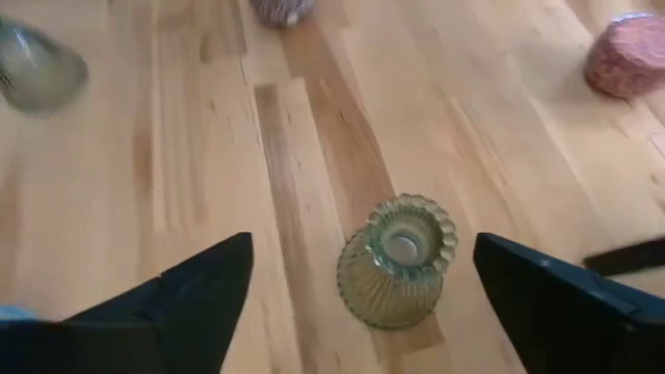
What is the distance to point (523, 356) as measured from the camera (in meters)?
0.085

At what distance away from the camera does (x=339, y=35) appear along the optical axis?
0.298m

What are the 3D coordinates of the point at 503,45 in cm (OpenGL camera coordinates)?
(14.4, 12.5, -29.1)

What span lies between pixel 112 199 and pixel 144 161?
0.115 feet

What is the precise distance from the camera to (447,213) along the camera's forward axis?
0.755 ft

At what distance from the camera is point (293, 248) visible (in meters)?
0.222

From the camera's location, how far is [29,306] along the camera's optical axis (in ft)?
0.690

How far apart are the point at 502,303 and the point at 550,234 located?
0.163 meters

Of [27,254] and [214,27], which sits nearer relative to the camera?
[27,254]

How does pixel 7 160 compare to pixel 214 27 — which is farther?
pixel 214 27

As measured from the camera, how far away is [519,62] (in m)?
0.283

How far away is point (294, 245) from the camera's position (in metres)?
0.223

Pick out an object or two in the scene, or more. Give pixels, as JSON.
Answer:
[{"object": "upright ribbed olive-green glass holder", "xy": [396, 263]}]

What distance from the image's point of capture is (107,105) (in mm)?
272

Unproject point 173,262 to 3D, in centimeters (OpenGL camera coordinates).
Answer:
(-10.9, -4.9, -22.0)

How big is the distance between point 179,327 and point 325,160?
0.191 m

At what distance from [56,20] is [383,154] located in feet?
1.082

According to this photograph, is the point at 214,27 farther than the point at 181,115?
Yes
